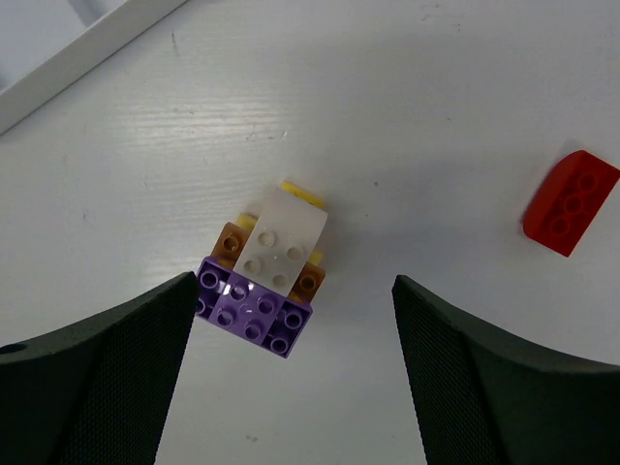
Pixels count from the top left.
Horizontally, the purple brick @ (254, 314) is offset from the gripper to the left.
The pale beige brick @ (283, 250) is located 5 cm from the end effector's fingertips.
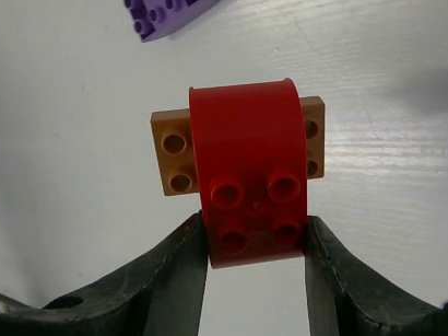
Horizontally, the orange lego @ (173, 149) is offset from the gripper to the left.
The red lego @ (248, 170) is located 3 cm from the end effector's fingertips.
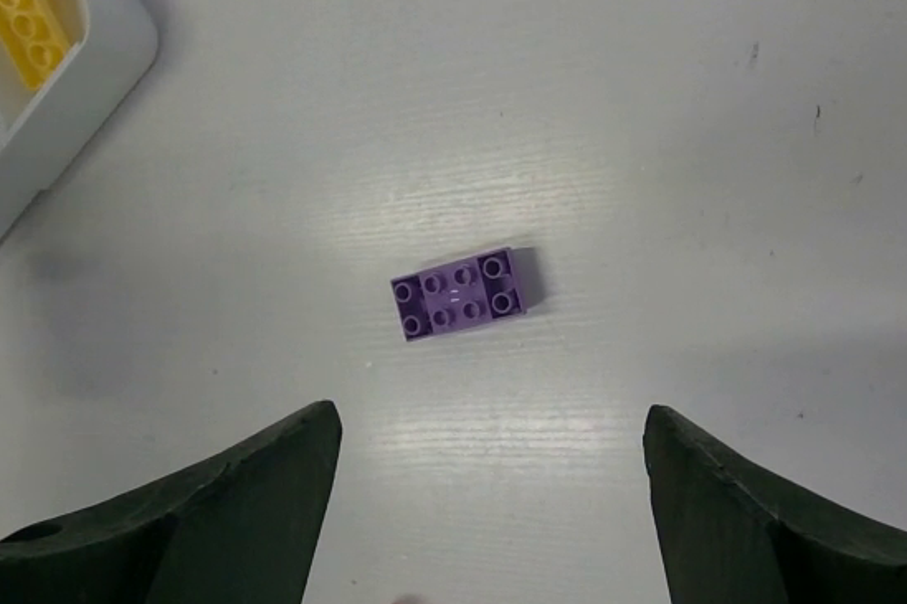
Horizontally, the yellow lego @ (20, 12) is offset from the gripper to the left.
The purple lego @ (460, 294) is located 16 cm from the end effector's fingertips.
